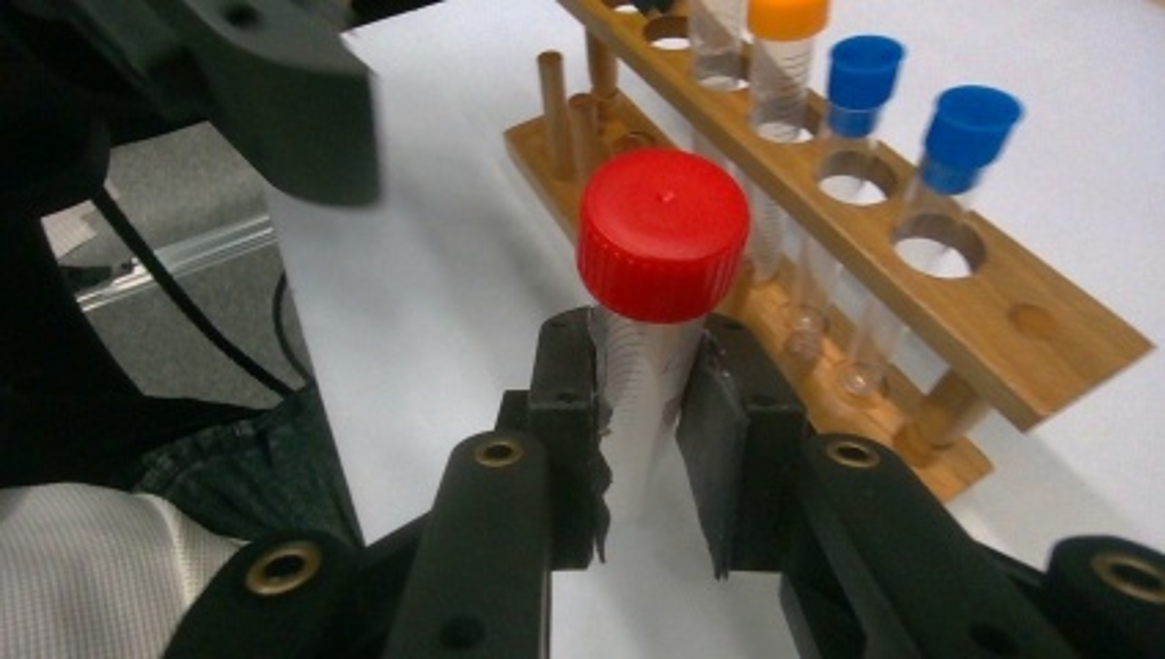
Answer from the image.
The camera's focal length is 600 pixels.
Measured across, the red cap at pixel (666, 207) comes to 1.5 centimetres.
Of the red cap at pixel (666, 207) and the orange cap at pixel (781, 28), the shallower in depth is the red cap.
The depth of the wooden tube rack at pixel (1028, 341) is 13.3 centimetres.
